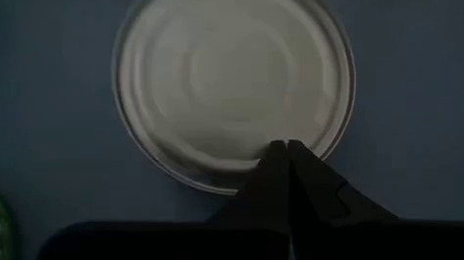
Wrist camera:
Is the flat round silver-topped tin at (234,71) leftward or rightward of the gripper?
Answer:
left
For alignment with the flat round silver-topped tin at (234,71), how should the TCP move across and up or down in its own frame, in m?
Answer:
0.018 to the left; 0.022 up
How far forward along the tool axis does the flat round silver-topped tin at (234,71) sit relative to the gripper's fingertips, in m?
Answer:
0.031
